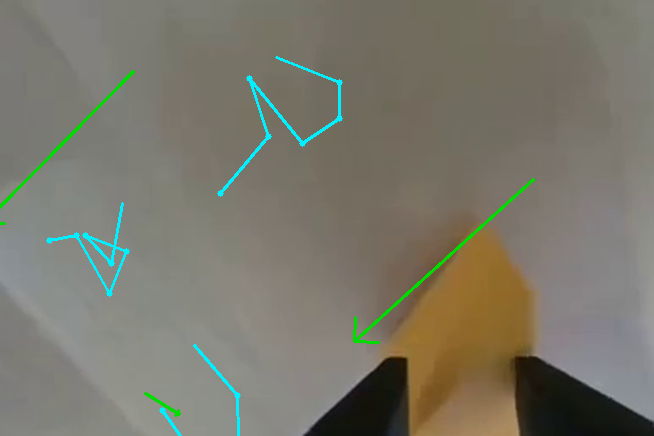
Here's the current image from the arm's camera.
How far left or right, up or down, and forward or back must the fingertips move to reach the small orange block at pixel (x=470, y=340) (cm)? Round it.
The small orange block at pixel (x=470, y=340) is 1 cm right, 0 cm up and 2 cm forward.

